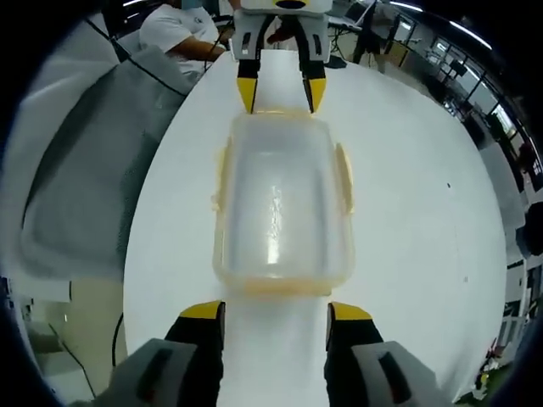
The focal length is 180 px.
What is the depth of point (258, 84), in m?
0.309
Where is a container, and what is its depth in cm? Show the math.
Position in the image: (283, 198)
Edges: (214, 201), (352, 204)
Size in pixels = √((352 − 214)² + (204 − 201)²) = 138 px
True size ≈ 17.6 cm
Depth = focal length × true size / size in pixels = 180 × 17.6 / 138 = 23.0 cm
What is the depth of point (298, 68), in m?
0.348
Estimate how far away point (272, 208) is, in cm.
21.5
